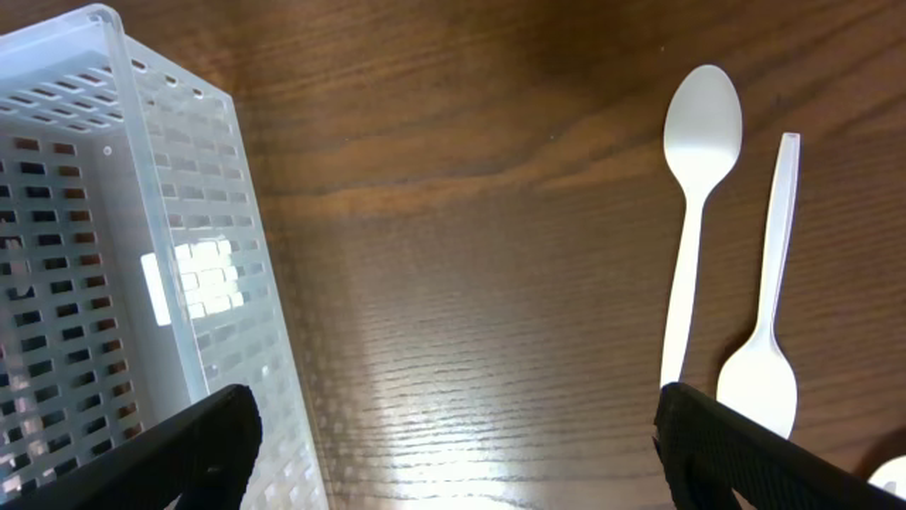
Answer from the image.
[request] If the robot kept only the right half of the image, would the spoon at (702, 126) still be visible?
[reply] yes
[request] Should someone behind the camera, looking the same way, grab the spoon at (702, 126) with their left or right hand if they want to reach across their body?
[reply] left
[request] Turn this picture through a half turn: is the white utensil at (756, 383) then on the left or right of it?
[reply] left
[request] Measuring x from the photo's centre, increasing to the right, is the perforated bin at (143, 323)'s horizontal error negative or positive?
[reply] negative
